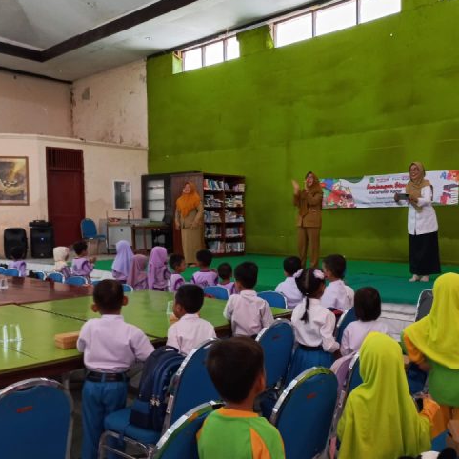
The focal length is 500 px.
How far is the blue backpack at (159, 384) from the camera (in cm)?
210.2
